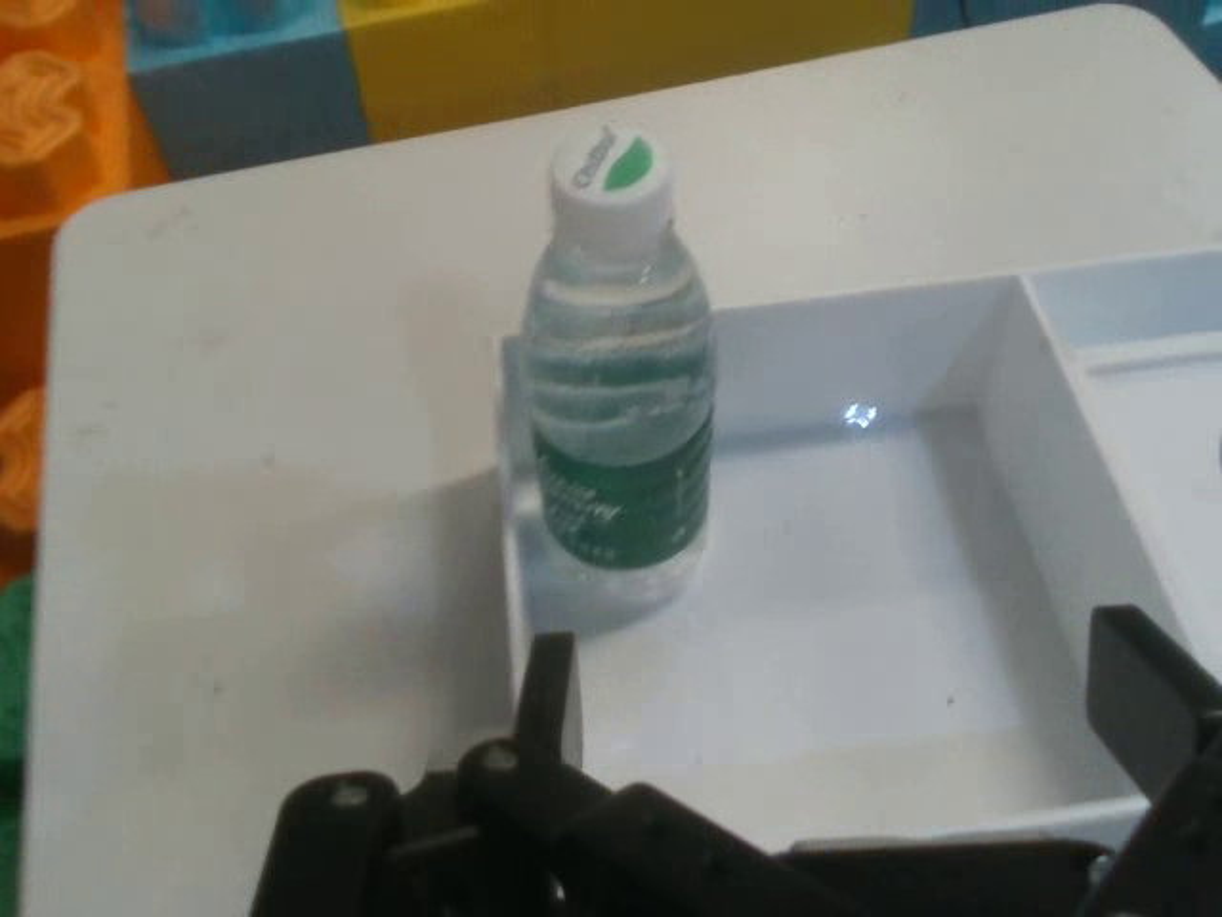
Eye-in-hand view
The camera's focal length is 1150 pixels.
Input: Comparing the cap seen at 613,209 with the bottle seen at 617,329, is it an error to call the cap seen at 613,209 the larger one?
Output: Yes.
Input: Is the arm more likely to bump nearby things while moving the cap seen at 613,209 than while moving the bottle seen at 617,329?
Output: No.
